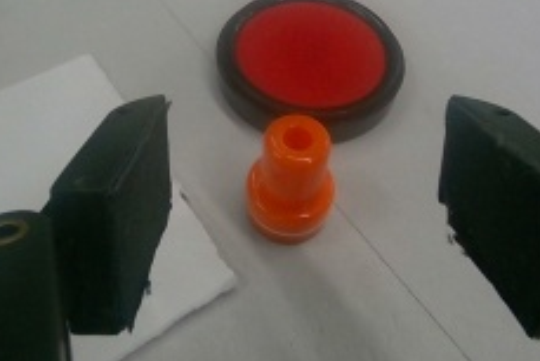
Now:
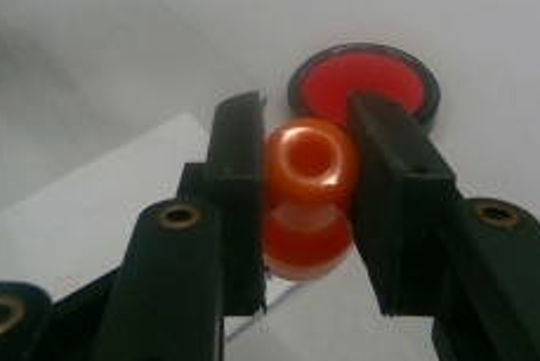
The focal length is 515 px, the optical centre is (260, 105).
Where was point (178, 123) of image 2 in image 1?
[74, 68]
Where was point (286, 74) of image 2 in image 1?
[221, 18]
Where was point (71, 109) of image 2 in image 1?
out of view
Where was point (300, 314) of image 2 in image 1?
[194, 352]
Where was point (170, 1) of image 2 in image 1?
out of view
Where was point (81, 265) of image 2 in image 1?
out of view
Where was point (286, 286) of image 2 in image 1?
[181, 311]
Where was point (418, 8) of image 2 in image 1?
out of view
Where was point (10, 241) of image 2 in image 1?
out of view
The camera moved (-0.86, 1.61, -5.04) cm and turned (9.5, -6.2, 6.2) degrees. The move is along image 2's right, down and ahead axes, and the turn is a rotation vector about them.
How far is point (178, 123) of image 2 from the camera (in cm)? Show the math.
In image 1: (74, 68)
Lens distortion: small
With the camera's turn undone = (74, 68) rotated by (-9.5, 6.2, -6.2) degrees = (136, 170)
Disparity in y = 170 − 123 = 47 px
Pixels from centre = 170 − 105 = 65 px
Depth = (focal length × move down − pixels from centre × move ahead) / disparity = (515 × 1.61 − 65 × (-5.04)) / 47 = (829.15 − (-327.6)) / 47 = 1156.75 / 47 = 24.6 cm
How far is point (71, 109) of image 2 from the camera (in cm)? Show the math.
In image 1: out of view, so can't triangulate
Depth by eye ≈ 26.9 cm
